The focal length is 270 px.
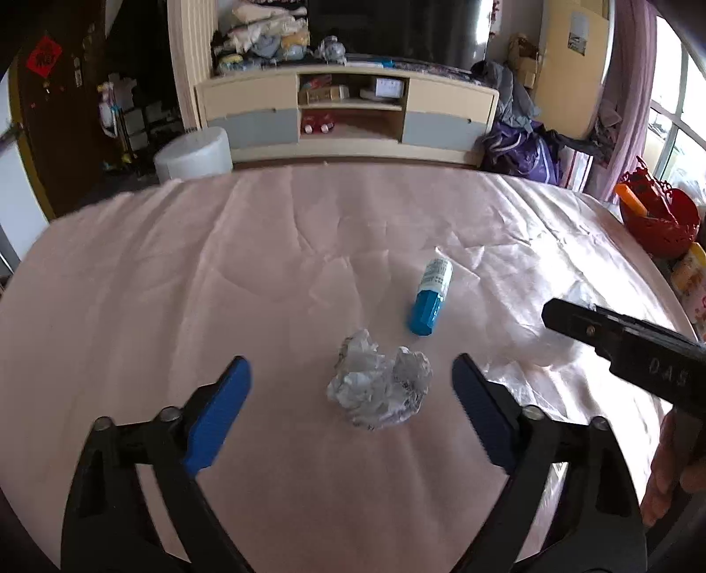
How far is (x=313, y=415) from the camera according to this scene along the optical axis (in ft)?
0.407

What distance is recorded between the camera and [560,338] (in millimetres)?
127

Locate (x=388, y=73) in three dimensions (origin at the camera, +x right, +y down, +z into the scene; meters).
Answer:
(0.157, -0.947, 0.947)

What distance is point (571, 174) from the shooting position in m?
1.109

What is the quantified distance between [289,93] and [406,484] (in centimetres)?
132.3

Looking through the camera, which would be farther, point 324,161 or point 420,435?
point 324,161

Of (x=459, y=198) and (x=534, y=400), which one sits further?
(x=459, y=198)

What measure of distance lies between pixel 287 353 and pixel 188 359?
6.2 cm

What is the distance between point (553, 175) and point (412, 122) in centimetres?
85.2

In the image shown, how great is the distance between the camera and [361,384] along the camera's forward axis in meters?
0.115

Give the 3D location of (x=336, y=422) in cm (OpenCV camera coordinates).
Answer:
(-0.9, 6.9, 12.2)

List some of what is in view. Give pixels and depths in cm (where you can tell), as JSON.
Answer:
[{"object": "white stool", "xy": [193, 154], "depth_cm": 74.7}, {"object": "pink tablecloth", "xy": [176, 287], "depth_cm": 17.0}, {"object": "red basket", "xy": [657, 220]}, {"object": "blue-capped small bottle", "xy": [430, 300], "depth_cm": 16.0}, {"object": "TV cabinet", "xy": [348, 115], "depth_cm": 121.4}, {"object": "crumpled white paper ball", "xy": [379, 388], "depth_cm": 11.3}]

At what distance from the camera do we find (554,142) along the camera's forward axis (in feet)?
3.484

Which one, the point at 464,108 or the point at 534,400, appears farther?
the point at 464,108

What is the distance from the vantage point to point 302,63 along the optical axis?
3.263ft

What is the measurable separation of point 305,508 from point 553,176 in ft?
5.555

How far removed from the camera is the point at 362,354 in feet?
0.394

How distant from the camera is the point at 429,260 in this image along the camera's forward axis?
7.94 inches
